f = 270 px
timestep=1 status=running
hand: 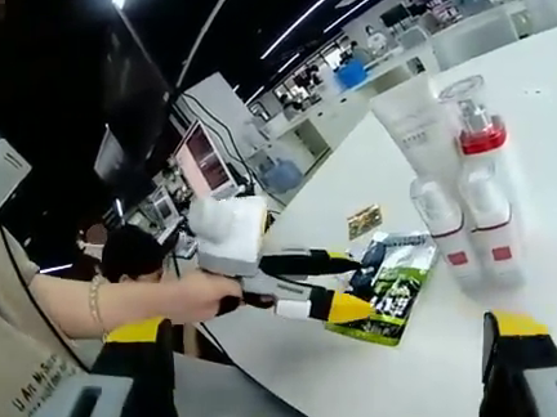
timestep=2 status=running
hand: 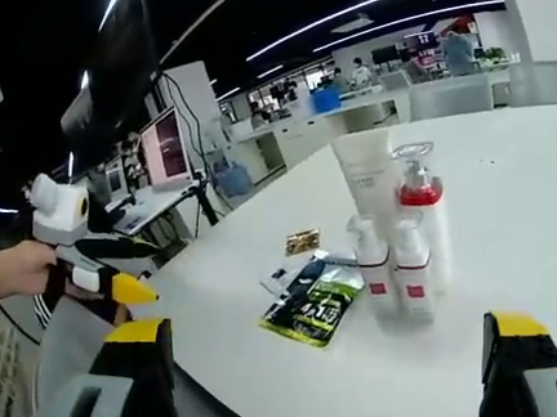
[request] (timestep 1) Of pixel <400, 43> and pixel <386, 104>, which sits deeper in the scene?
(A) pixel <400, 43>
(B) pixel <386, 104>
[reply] (A) pixel <400, 43>
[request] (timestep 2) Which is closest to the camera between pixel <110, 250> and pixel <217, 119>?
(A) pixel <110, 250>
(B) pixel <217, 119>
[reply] (A) pixel <110, 250>
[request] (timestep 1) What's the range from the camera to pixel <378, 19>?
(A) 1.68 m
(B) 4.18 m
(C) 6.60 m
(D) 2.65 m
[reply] (B) 4.18 m
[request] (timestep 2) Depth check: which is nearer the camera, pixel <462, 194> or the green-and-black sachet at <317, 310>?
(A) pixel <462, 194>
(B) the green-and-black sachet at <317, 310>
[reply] (B) the green-and-black sachet at <317, 310>
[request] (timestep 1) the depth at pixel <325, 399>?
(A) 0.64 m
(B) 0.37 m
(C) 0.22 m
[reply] (C) 0.22 m
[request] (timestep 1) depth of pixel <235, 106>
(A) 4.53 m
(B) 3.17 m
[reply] (A) 4.53 m
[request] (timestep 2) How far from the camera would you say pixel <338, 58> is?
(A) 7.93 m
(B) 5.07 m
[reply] (B) 5.07 m
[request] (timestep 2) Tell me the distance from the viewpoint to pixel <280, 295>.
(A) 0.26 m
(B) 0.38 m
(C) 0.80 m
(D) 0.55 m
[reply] (B) 0.38 m
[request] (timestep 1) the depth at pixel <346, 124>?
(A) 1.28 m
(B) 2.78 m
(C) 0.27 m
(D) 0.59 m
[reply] (B) 2.78 m
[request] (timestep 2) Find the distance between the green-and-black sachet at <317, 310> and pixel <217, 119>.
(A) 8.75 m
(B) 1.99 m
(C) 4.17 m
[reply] (C) 4.17 m
